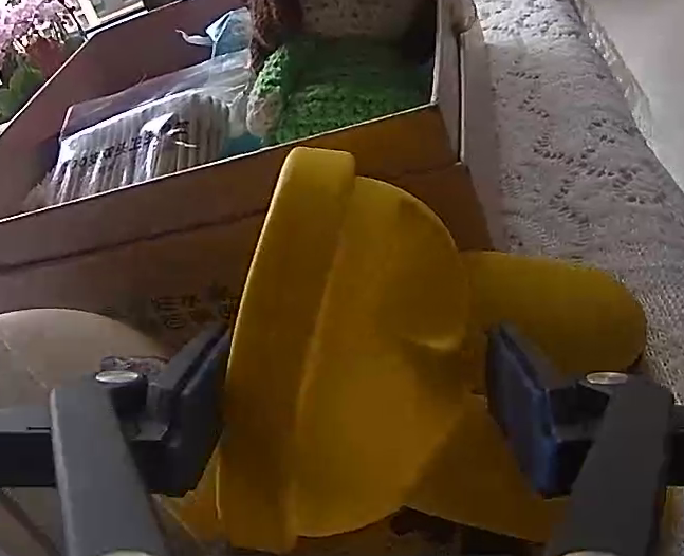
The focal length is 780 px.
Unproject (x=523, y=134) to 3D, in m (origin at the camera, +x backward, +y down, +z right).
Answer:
(-0.290, -0.053, 0.069)

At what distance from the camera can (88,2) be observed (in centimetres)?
196.1

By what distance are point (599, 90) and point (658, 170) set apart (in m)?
0.059

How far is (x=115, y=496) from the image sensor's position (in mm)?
70

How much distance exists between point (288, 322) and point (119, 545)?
5.4cm

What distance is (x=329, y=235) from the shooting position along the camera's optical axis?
0.378 feet

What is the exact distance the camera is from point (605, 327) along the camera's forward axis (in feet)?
0.492

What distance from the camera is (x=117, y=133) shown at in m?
0.276

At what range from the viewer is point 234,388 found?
0.114 m

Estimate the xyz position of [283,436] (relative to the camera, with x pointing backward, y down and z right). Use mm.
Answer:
(-113, 23, -8)

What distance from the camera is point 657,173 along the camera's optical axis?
24.9 centimetres

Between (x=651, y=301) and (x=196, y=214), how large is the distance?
0.128 m

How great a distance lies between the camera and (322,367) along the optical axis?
0.114 meters

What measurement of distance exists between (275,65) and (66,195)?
0.303 ft

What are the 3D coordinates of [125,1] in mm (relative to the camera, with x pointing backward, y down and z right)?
(-1996, -738, -597)

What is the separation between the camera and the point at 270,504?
11.3cm

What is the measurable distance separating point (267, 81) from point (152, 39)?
0.565 feet
